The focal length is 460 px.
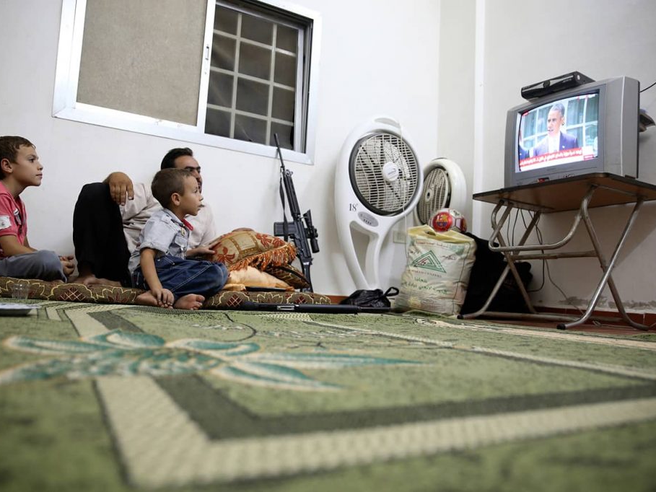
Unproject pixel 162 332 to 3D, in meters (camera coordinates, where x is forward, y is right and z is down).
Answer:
(0.80, -0.30, 0.15)

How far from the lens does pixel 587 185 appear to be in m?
1.91

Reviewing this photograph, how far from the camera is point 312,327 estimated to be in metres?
1.14

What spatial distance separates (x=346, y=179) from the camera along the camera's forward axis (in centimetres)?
262

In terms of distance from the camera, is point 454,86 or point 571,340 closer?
point 571,340

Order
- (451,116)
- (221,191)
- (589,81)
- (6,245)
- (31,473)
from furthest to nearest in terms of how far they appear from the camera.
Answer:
(451,116) → (221,191) → (589,81) → (6,245) → (31,473)

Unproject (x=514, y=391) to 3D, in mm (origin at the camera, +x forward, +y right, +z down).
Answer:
(476, 192, 150)

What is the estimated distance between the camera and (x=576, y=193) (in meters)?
2.07

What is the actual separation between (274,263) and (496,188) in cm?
168

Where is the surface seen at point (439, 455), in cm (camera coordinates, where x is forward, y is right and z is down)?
(29, 7, 13)

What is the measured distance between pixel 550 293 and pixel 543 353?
1945mm

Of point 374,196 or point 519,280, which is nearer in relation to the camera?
point 519,280

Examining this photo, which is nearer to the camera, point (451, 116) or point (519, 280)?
point (519, 280)

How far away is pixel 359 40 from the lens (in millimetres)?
3096

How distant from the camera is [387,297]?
2721mm

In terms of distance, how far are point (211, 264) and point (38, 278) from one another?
61cm

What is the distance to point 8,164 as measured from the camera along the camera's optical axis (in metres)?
1.74

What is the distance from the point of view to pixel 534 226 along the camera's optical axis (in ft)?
8.06

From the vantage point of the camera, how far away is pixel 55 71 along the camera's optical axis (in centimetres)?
212

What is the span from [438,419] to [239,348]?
38cm

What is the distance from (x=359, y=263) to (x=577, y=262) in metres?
1.20

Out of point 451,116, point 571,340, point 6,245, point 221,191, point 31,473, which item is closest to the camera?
point 31,473

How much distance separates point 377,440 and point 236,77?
2.73 metres
